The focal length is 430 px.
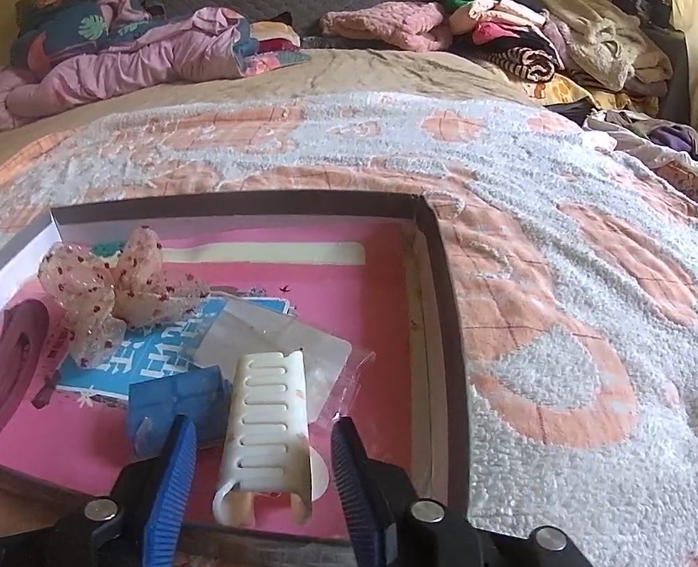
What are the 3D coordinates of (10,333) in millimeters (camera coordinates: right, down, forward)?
(-182, 24, 179)

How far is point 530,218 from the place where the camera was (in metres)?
0.329

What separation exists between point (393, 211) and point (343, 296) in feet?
0.243

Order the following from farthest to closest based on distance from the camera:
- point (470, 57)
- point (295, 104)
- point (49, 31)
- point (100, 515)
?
1. point (470, 57)
2. point (49, 31)
3. point (295, 104)
4. point (100, 515)

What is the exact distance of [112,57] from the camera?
1.051m

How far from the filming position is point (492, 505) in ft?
0.461

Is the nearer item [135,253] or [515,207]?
[135,253]

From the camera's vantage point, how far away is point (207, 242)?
0.292 m

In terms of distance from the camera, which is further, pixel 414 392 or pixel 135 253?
pixel 135 253

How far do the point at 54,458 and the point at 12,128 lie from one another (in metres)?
1.496

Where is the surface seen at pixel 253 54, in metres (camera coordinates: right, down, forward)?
(-0.246, -0.674, 1.100)

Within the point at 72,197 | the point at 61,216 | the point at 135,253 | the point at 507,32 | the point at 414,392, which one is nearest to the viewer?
the point at 414,392

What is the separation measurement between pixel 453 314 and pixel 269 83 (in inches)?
35.69

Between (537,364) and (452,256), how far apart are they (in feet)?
0.331

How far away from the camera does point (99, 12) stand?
1.055 metres

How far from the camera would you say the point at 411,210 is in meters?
0.279

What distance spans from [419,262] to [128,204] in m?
0.217

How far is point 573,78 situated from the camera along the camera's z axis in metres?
1.273

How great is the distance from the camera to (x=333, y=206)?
0.940 feet

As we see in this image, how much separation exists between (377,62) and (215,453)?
1.195 meters

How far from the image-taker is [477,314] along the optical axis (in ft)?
0.749

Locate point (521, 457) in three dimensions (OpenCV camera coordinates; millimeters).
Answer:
(74, 68, 157)

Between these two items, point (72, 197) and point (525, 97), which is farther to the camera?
point (525, 97)
